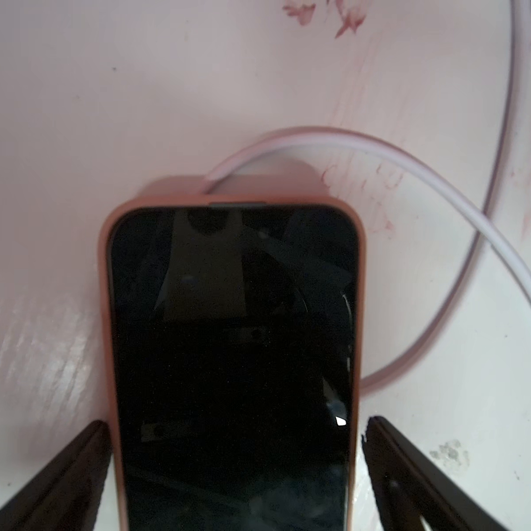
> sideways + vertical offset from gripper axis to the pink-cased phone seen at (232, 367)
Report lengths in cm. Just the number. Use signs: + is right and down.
(-0.2, -2.1)
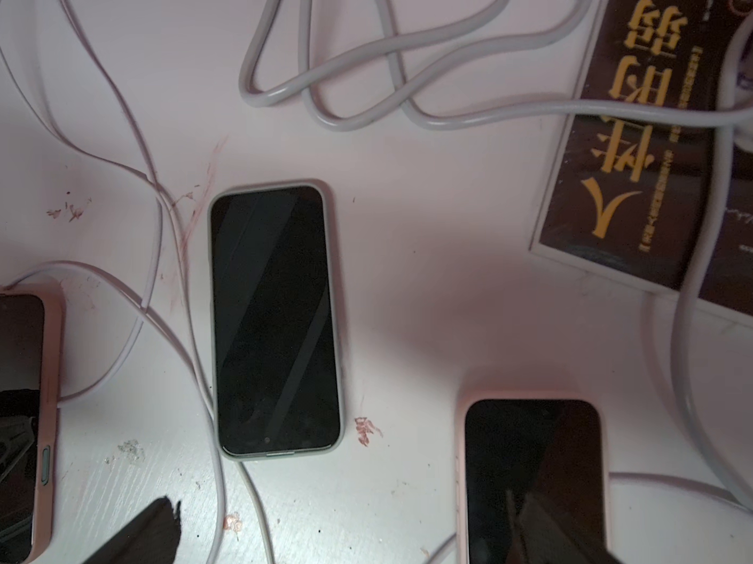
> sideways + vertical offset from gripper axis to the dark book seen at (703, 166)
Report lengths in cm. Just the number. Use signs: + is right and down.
(+20.1, -6.7)
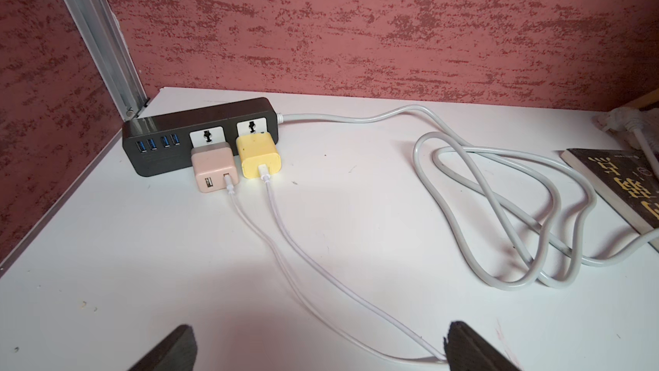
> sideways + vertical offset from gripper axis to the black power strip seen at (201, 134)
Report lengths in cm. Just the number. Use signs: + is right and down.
(-12.9, -0.9)
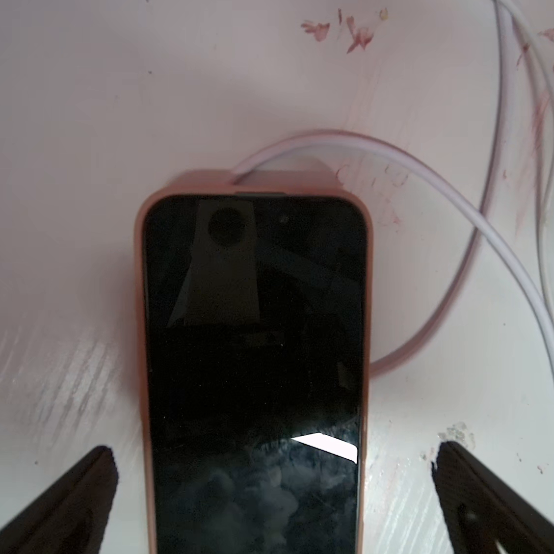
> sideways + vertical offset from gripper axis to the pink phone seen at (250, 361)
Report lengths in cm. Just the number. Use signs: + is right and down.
(-0.8, -1.4)
